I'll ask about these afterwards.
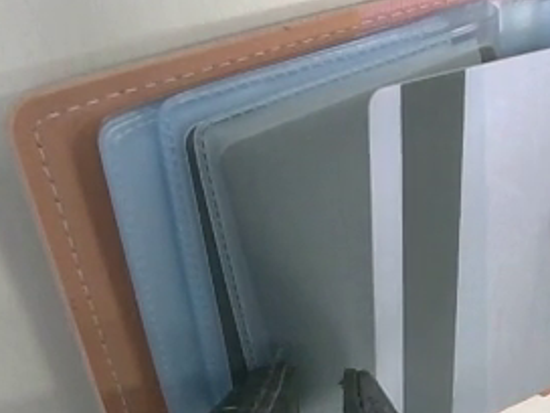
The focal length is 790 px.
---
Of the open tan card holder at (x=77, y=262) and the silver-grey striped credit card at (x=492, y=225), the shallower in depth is the open tan card holder.
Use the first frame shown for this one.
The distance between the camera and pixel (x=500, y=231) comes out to 0.162 meters.
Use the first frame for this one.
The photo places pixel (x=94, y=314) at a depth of 0.137 meters.
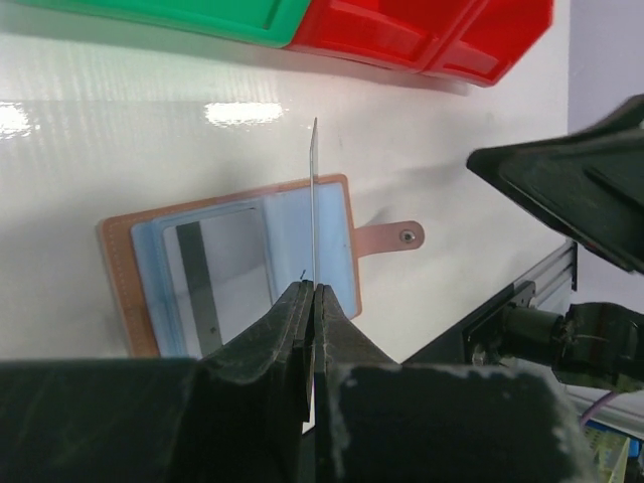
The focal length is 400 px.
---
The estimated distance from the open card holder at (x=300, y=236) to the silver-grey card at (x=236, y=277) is 0.051 meters.
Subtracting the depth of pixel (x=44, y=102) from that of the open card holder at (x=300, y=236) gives 0.092 meters.
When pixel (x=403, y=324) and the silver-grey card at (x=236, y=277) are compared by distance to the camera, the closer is the silver-grey card at (x=236, y=277).
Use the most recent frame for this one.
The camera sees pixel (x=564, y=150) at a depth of 0.178 meters.
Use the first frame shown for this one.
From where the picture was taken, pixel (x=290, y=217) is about 0.142 meters away.
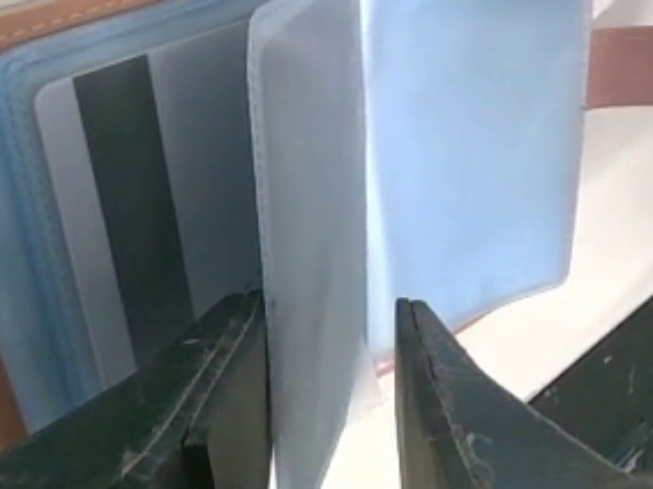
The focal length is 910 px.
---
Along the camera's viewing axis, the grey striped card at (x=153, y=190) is 0.147 meters out.
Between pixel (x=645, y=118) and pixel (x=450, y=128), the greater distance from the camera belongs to pixel (x=645, y=118).
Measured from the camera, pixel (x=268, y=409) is 0.146 meters away.
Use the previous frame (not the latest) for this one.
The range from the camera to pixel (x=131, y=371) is 0.033 meters.
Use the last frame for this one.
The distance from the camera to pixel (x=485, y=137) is 0.198 meters.
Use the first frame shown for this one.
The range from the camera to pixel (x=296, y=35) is 0.135 meters.
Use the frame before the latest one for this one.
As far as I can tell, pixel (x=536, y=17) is 0.315 meters from the camera.
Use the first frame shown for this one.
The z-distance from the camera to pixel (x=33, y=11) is 0.120 meters.
